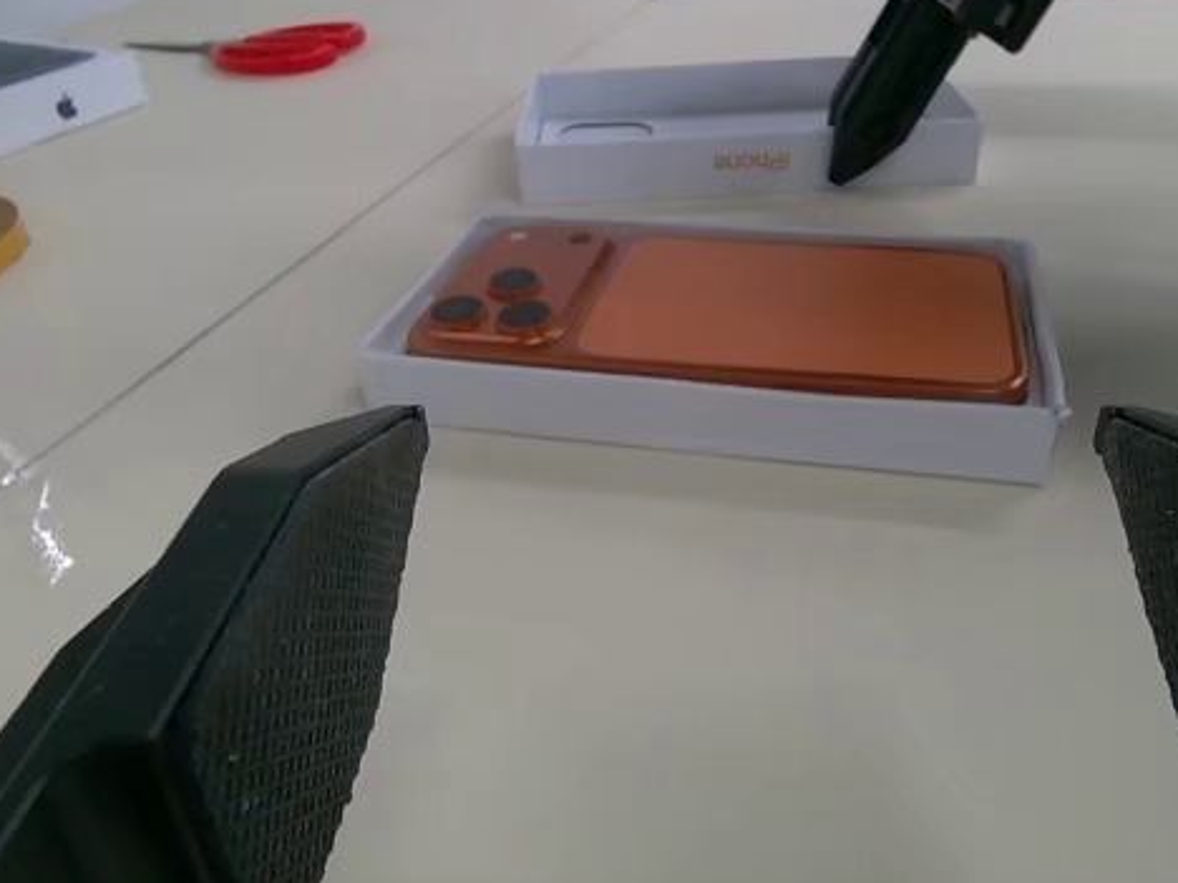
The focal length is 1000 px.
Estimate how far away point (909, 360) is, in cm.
24.1
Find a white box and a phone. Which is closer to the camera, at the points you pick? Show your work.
White box: pixel (977, 441), depth ≈ 22.8 cm
Phone: pixel (602, 315), depth ≈ 26.5 cm
Comparison: 22.8 < 26.5
Closer: white box
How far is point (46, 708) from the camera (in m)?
0.058
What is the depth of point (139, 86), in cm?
51.3
